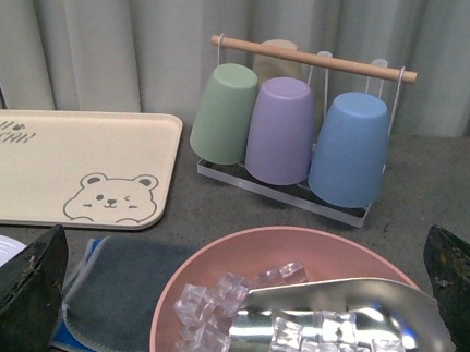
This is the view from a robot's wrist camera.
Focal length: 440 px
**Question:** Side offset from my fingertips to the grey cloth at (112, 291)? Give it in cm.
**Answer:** 9.5 cm to the left

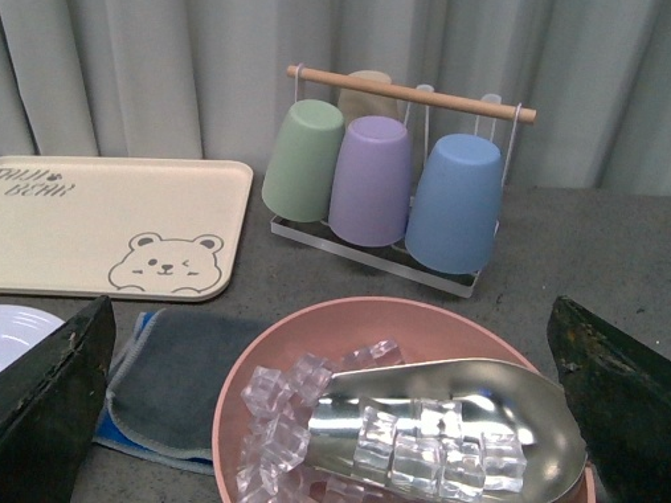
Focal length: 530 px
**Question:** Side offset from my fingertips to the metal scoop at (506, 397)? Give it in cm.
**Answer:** 12.0 cm to the right

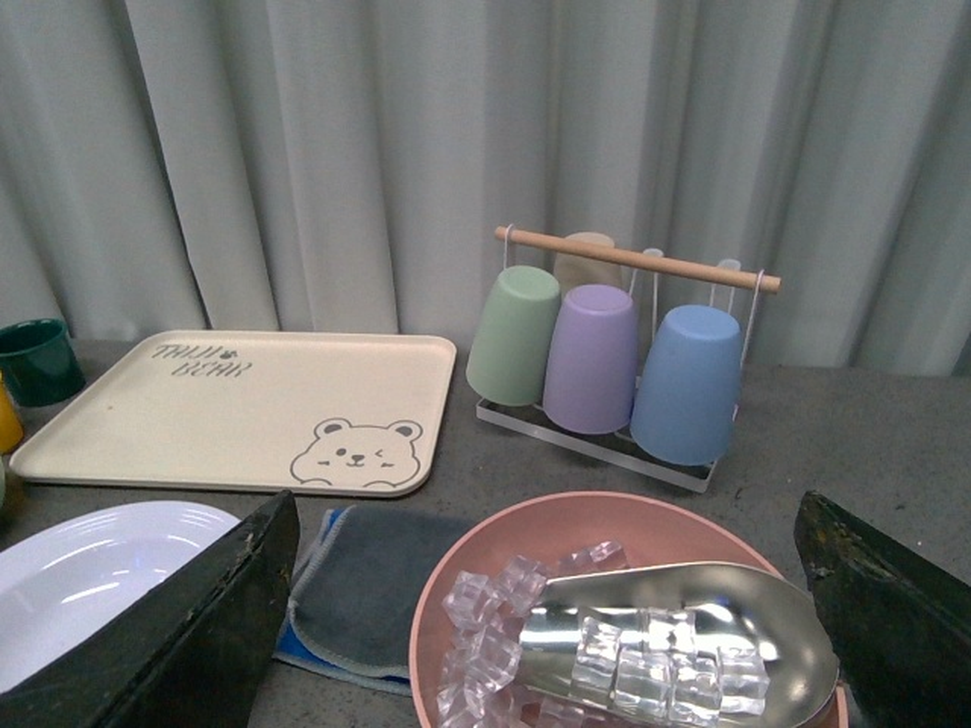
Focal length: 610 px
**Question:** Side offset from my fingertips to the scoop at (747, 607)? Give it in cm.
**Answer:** 12.1 cm to the right

